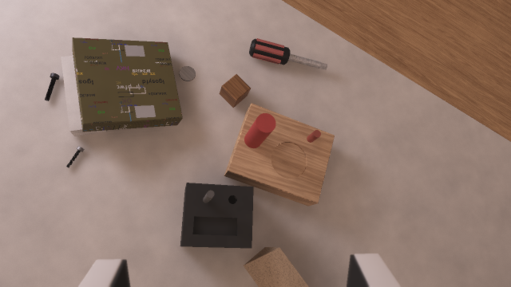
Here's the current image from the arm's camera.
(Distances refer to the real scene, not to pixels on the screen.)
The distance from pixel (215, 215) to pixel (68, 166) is 7.0 inches.
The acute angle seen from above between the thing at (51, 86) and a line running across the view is 83°.
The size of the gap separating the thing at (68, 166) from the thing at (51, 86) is 2.6 inches.
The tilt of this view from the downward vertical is 21°.
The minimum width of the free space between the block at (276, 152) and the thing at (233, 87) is 0.6 inches.
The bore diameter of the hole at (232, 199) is 0.4 inches.
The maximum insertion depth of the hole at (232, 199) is 0.3 inches.
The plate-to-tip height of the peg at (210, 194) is 1.8 inches.
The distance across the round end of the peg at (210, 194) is 0.3 inches.
